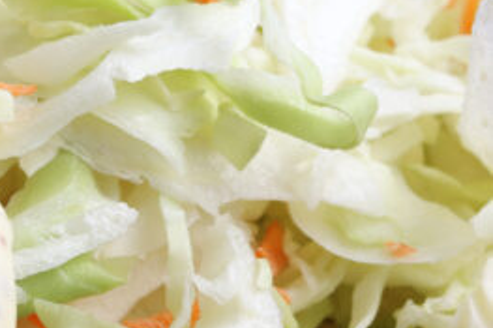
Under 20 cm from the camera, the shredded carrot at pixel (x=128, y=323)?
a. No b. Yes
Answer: a
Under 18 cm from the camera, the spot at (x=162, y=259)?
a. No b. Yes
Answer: a
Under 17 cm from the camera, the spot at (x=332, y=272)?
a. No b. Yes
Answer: a
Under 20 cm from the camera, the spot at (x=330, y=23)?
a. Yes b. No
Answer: b
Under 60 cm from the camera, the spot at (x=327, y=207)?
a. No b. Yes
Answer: b
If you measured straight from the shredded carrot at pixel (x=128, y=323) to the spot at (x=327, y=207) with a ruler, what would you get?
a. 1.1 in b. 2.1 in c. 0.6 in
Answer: a
